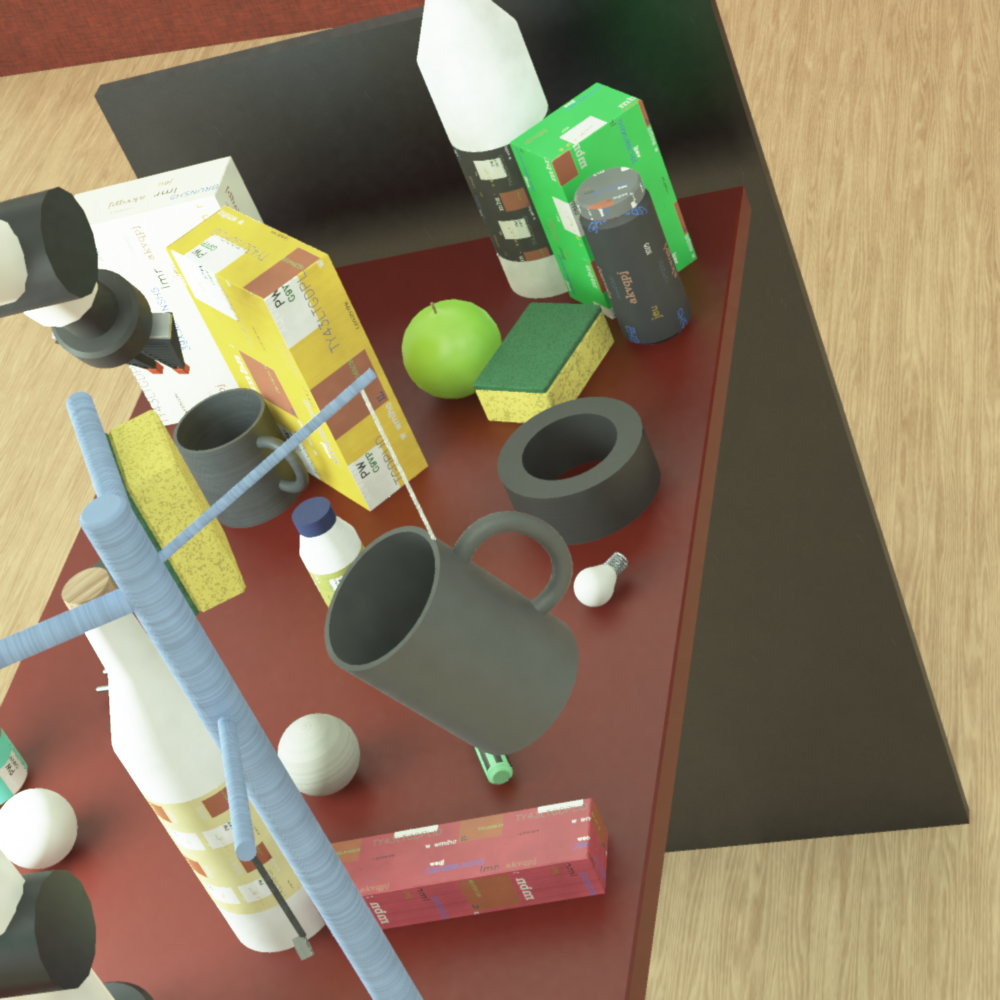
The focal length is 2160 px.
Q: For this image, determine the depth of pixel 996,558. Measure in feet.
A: 9.2 feet
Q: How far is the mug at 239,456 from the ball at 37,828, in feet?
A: 1.2 feet
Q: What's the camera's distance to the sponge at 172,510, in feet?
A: 3.4 feet
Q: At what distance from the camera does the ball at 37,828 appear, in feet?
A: 5.0 feet
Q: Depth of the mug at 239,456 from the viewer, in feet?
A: 5.7 feet
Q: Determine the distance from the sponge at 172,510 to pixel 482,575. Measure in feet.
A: 0.5 feet
